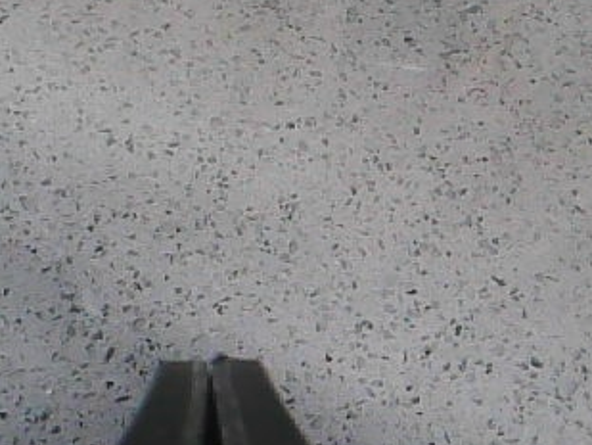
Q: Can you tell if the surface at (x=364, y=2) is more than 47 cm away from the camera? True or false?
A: false
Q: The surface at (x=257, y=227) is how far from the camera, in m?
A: The depth is 0.257 m.
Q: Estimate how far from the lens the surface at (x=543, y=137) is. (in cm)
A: 29.9 cm or so.
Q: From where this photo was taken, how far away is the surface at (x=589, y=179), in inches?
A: Approximately 11.6 in.
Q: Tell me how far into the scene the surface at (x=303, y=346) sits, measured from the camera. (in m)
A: Roughly 0.243 m from the viewpoint.
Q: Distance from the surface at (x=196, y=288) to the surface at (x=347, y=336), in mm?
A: Approximately 41 mm.
